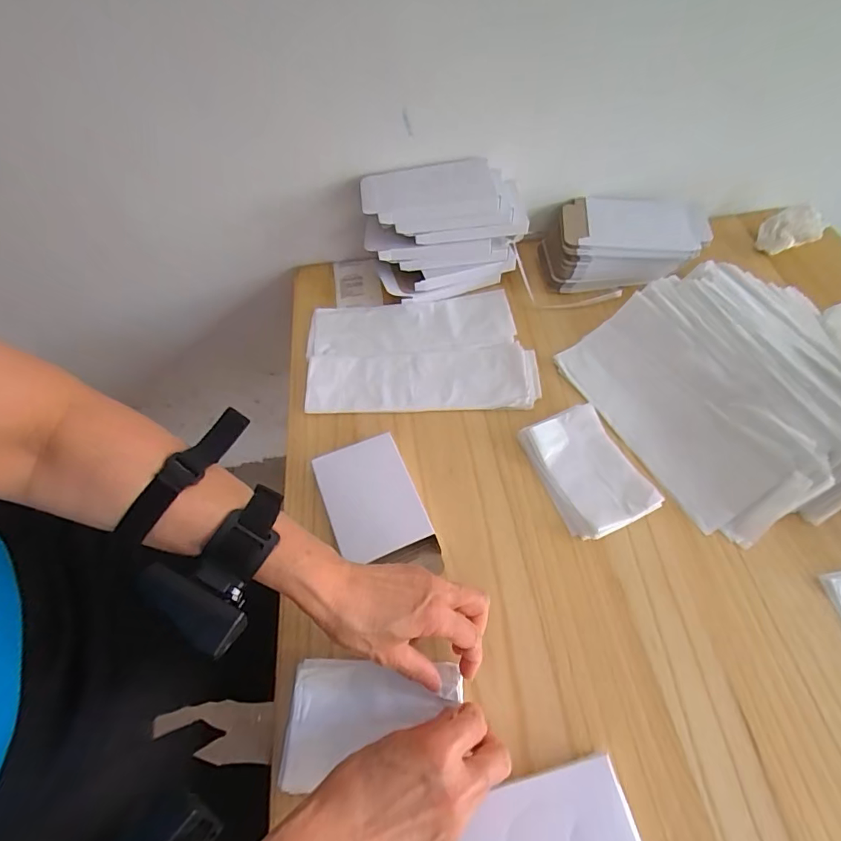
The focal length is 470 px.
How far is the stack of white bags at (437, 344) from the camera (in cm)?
57.2
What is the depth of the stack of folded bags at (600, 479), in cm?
47.3
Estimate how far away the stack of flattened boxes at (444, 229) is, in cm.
60.3
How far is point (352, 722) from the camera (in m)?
0.348
